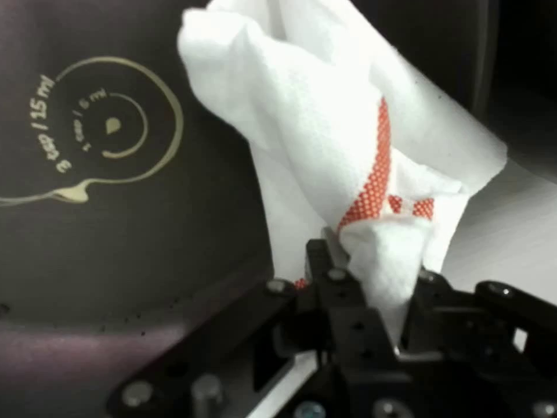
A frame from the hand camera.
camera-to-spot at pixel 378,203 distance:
146 mm
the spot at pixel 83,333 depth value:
217 mm
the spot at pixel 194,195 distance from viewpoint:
211 mm
